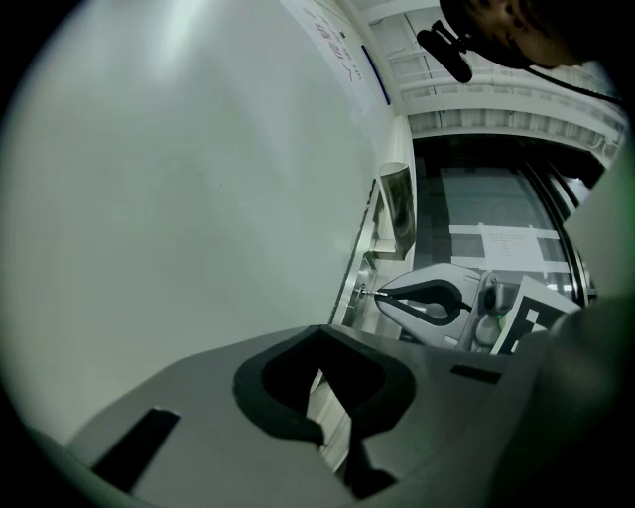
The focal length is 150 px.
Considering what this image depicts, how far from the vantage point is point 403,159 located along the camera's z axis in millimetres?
405

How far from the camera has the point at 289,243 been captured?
0.109 meters

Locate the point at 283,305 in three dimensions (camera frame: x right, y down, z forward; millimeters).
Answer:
(-26, 40, 107)

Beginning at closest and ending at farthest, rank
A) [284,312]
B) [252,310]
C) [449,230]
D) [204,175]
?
[204,175], [252,310], [284,312], [449,230]

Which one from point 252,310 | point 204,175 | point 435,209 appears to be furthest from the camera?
point 435,209

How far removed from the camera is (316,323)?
0.457 ft

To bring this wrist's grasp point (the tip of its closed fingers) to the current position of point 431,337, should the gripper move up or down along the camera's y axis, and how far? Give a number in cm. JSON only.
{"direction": "down", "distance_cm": 3.2}

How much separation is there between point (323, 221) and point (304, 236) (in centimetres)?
3.1

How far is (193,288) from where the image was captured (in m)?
0.060

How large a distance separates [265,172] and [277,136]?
33 millimetres

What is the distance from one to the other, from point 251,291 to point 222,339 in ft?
0.111

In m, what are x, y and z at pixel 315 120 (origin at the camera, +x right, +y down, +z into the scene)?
(-0.003, -0.131, 0.121)

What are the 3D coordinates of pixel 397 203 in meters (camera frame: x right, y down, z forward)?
(0.073, -0.045, 0.126)

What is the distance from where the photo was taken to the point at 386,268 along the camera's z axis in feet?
0.805

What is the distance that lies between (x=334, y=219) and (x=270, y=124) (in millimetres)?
105

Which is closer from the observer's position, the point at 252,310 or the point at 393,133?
the point at 252,310

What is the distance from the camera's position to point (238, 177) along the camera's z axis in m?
0.075

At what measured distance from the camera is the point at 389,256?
194 millimetres

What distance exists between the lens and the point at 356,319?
185 mm

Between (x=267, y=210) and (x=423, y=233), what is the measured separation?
2.546 feet

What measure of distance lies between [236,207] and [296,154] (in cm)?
6.8

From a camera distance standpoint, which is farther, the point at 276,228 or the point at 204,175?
the point at 276,228

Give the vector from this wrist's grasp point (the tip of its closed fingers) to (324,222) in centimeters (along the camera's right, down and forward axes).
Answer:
(-0.1, -8.2, 3.3)

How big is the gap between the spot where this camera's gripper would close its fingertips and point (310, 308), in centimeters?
2.6

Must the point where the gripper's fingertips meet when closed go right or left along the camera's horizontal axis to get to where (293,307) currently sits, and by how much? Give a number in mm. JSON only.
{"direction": "left", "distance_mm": 28}

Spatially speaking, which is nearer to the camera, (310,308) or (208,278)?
(208,278)

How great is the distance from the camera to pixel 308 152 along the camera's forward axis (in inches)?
4.65
